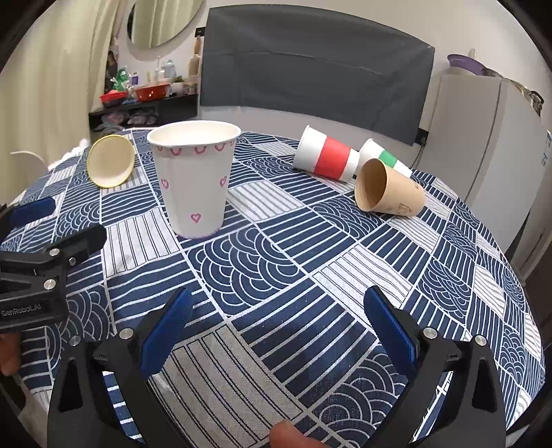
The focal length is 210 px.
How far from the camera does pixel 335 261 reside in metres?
0.182

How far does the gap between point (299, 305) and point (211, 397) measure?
8.7 cm

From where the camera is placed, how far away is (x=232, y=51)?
76.8 cm

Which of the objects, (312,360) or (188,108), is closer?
(312,360)

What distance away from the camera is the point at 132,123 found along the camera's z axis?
80.2 cm

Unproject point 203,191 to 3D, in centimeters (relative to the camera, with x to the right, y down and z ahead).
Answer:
(-5.3, -2.8, 14.9)

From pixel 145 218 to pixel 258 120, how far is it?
0.958m

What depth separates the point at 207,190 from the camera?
15.1 centimetres

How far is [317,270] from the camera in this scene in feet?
0.561

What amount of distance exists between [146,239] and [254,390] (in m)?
0.154

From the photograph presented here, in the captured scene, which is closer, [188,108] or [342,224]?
[342,224]

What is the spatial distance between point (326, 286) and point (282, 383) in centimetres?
8.3

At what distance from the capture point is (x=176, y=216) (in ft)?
0.535

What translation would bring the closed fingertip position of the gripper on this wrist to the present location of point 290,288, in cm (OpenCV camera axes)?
(1.1, 0.7, 2.5)

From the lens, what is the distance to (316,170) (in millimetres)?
306

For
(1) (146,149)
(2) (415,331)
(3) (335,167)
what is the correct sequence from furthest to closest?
(1) (146,149) > (3) (335,167) > (2) (415,331)

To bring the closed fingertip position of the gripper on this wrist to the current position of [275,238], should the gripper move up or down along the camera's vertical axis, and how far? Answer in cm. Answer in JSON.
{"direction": "up", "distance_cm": 2.8}

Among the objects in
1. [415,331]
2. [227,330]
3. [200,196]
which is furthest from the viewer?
[200,196]

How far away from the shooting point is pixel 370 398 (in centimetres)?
8.9

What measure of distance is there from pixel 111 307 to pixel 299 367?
135 mm

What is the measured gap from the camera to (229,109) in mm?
965

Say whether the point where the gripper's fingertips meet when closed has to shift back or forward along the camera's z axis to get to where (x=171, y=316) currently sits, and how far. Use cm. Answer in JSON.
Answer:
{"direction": "back", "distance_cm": 4.5}

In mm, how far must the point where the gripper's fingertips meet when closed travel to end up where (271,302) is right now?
19

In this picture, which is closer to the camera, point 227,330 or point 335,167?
point 227,330

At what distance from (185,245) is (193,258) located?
17mm

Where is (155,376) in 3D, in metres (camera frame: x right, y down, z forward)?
(-0.069, 0.085, 0.086)

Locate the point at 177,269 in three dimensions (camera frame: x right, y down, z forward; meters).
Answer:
(-0.076, 0.031, 0.151)
